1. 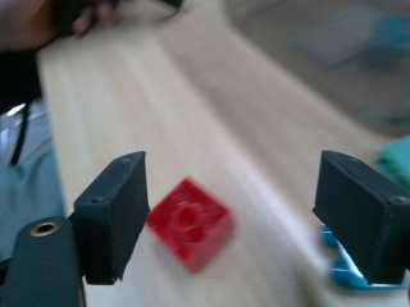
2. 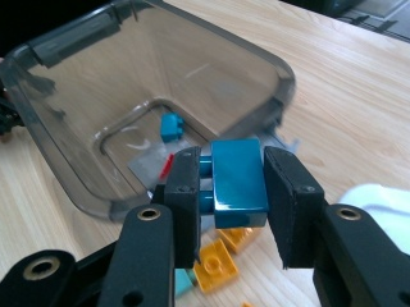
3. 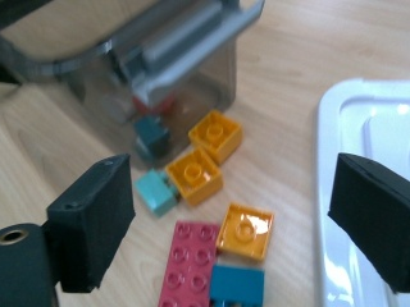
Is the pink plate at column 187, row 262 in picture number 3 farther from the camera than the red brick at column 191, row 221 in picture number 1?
yes
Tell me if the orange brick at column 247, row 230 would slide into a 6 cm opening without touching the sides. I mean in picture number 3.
yes
